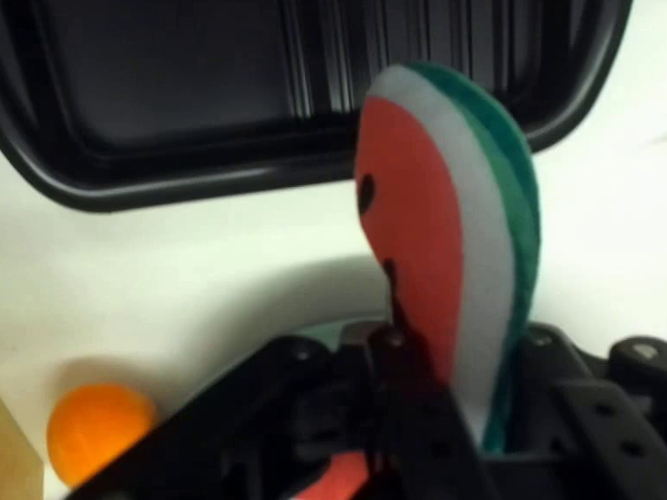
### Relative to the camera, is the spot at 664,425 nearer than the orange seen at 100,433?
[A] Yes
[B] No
A

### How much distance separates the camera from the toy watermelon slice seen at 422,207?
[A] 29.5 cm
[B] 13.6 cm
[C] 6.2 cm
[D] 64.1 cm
B

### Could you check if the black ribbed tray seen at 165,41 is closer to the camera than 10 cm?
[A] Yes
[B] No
B

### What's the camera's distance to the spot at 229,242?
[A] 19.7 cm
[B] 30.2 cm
B

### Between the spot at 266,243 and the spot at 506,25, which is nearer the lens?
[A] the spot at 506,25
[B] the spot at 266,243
A

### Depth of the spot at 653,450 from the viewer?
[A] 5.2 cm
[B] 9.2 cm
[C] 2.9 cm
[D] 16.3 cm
B

